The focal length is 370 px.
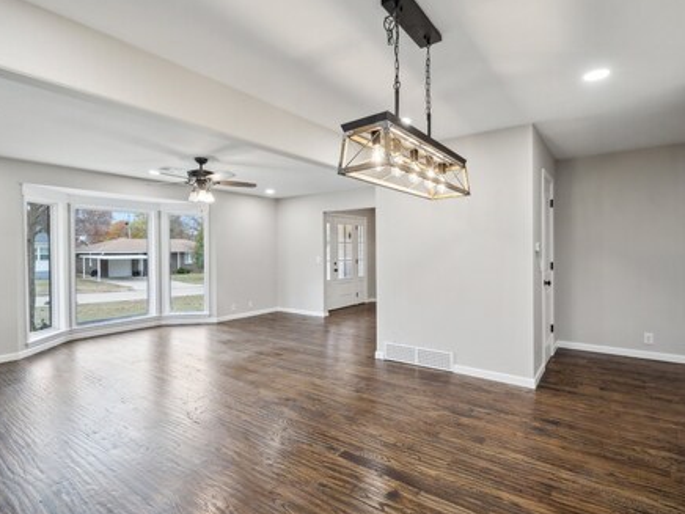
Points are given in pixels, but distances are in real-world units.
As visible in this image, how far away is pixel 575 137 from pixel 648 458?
3228 millimetres

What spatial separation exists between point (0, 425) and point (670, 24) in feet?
18.3

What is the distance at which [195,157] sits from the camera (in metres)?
4.73

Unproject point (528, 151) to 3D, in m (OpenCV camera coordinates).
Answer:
(1.88, -1.07, 3.77)

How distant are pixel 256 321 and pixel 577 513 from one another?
628cm

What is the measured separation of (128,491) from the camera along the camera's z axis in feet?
7.33

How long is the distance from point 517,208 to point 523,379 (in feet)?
5.76

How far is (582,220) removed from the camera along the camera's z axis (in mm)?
5131

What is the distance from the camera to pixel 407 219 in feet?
14.8

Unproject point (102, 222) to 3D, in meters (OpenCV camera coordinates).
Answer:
(-4.27, -0.62, 6.40)

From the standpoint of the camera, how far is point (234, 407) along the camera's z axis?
3.40m

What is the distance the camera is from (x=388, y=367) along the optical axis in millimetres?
4524

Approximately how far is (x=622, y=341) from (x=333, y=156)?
14.7ft

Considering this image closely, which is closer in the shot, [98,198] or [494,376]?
[494,376]

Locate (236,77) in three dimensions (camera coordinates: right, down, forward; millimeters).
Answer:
(-793, -1329, 2677)

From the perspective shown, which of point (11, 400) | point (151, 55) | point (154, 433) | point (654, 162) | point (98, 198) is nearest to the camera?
point (151, 55)

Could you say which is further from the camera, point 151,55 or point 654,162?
point 654,162

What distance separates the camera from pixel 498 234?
3.95 metres

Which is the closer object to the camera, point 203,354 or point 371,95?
point 371,95

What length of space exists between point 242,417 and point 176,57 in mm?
2852

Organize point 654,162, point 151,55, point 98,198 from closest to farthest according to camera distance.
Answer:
1. point 151,55
2. point 654,162
3. point 98,198

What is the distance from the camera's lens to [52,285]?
5.73m

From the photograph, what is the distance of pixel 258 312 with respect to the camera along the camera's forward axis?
8.28m
